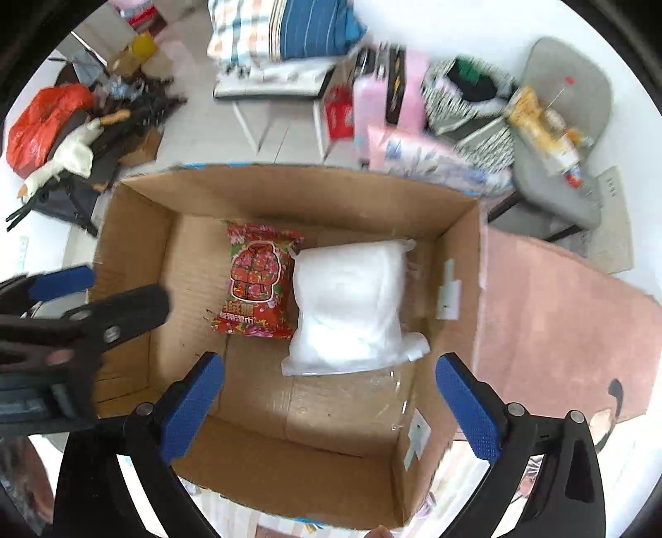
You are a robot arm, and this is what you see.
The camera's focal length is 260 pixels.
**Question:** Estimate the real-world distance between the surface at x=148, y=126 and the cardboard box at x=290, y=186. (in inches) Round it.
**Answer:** 70 in

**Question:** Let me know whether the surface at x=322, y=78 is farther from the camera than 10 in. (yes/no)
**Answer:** Yes

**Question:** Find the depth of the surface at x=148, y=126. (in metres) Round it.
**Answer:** 1.12 m.

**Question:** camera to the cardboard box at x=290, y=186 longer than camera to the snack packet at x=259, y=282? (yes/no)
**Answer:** No

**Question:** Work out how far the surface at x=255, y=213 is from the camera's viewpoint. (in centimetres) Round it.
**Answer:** The surface at x=255, y=213 sits about 25 cm away.

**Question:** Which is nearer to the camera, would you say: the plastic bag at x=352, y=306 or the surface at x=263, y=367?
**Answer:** Going with the plastic bag at x=352, y=306.

